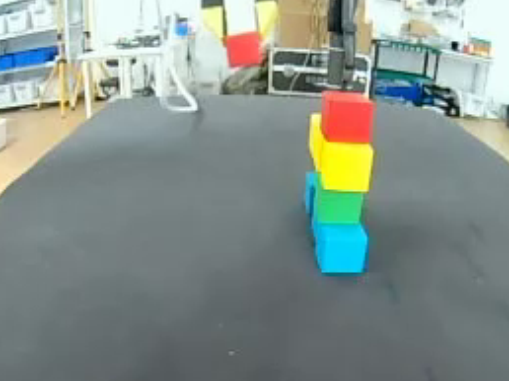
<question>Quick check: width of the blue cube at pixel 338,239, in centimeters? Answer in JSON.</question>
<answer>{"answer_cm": 3.5}</answer>
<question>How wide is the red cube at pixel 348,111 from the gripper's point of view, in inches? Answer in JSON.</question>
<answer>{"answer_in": 1.3}</answer>
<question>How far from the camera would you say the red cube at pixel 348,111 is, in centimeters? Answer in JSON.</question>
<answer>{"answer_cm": 26.3}</answer>
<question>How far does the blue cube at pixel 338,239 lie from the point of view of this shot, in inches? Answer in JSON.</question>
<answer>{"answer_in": 11.3}</answer>
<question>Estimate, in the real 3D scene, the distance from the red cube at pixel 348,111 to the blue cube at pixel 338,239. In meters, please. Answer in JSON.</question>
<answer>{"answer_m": 0.088}</answer>
